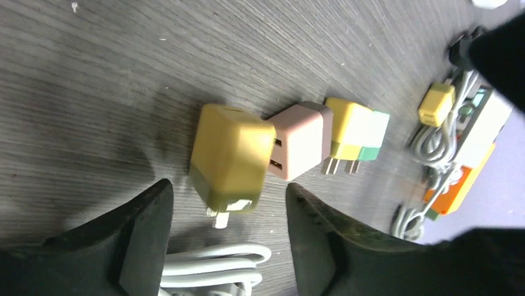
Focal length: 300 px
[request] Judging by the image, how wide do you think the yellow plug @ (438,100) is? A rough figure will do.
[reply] 40 millimeters
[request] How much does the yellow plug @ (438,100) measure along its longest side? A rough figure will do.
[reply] 56 millimeters
